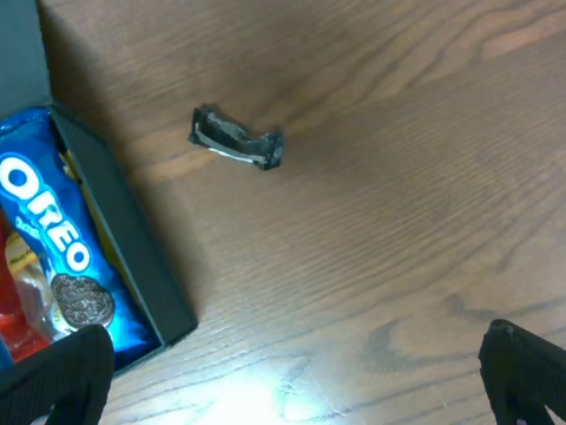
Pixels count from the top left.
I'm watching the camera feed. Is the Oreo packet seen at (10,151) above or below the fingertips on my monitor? above
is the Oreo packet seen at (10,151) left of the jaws yes
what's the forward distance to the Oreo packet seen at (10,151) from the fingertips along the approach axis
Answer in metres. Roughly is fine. 0.16
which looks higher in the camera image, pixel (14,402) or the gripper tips the gripper tips
